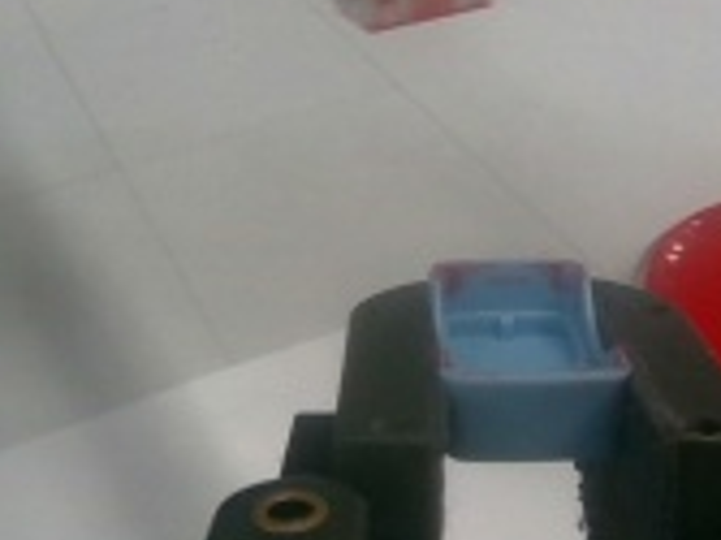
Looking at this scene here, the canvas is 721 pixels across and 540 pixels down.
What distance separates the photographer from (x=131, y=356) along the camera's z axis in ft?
0.72

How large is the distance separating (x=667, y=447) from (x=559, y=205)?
0.19 metres

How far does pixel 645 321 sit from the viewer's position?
0.09 m

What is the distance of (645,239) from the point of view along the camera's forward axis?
24.1 centimetres

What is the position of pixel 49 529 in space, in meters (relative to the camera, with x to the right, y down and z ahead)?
(-0.060, 0.050, 0.184)

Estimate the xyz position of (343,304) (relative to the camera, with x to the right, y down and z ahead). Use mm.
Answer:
(-4, 9, 229)

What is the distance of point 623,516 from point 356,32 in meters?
0.28

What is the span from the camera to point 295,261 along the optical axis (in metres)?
0.24

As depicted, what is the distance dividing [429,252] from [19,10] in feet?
0.68

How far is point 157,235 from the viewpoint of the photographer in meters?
0.25

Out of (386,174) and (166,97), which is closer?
(386,174)

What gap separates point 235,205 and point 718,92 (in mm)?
157

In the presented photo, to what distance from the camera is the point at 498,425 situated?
86 mm

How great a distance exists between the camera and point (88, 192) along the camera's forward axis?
27.0cm

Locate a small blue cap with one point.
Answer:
(515, 360)

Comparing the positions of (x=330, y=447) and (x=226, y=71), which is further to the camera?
(x=226, y=71)

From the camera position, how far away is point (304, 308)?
8.99 inches

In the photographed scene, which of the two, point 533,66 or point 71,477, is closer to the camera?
point 71,477
